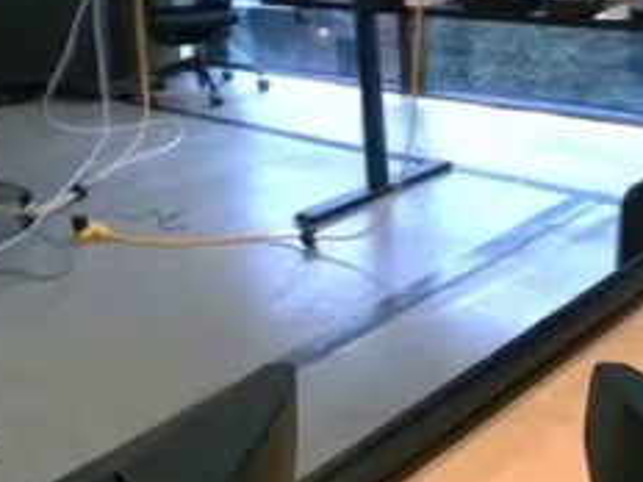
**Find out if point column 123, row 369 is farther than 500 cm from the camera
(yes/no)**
No

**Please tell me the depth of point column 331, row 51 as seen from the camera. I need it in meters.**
4.868 m

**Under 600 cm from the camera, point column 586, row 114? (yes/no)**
Yes

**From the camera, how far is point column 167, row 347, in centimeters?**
249.4 cm

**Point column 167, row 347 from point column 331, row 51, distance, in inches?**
108.5 in

